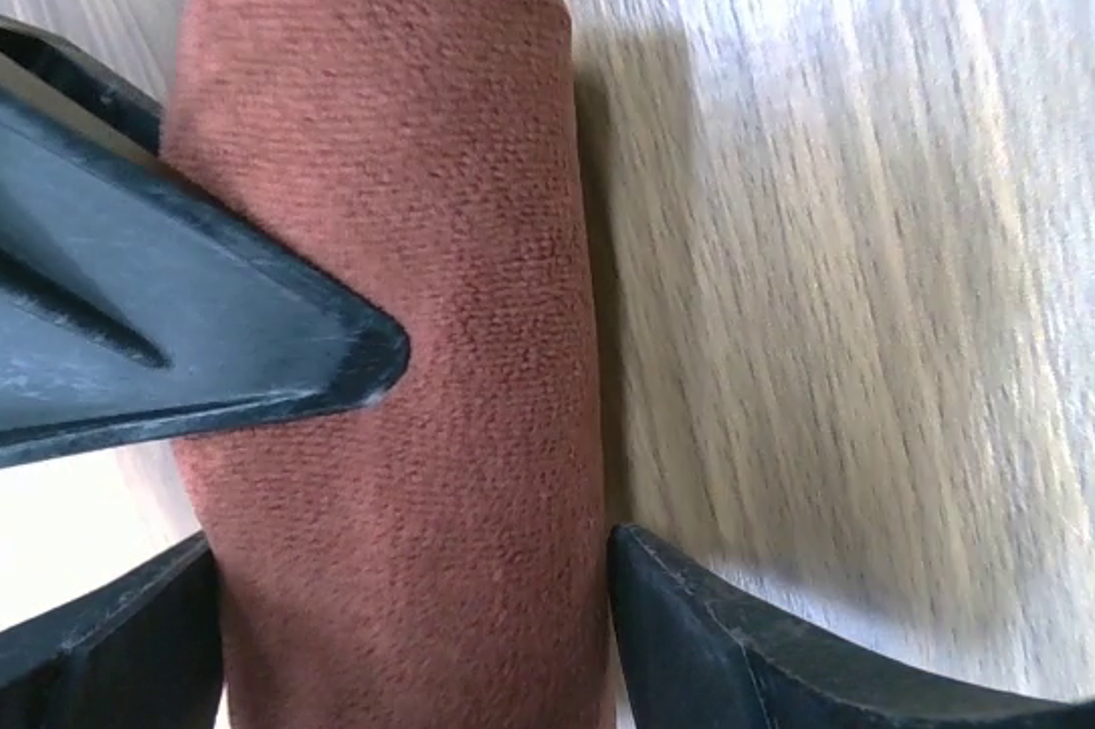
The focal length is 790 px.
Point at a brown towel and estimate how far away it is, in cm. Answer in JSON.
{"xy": [372, 106], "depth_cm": 10.6}
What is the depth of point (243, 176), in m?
0.11
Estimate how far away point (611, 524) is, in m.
0.16
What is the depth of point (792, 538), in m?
0.14
